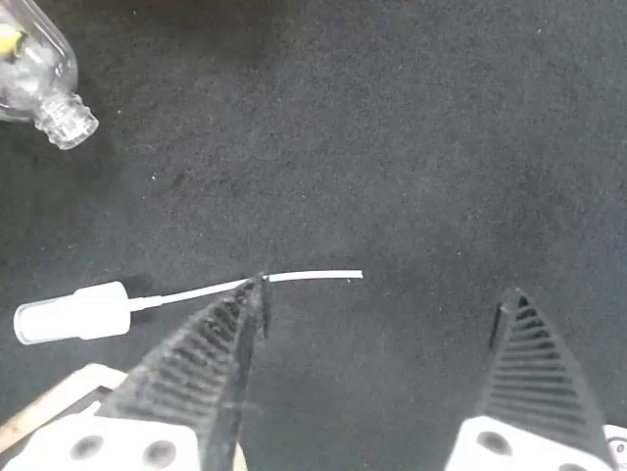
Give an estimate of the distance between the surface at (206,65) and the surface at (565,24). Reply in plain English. About 18.5 centimeters apart.
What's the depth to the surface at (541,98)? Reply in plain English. 23.3 centimeters.
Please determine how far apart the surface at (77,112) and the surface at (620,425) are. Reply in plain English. My estimate is 33.4 centimeters.
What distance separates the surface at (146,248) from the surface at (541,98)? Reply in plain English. About 21.2 centimeters.
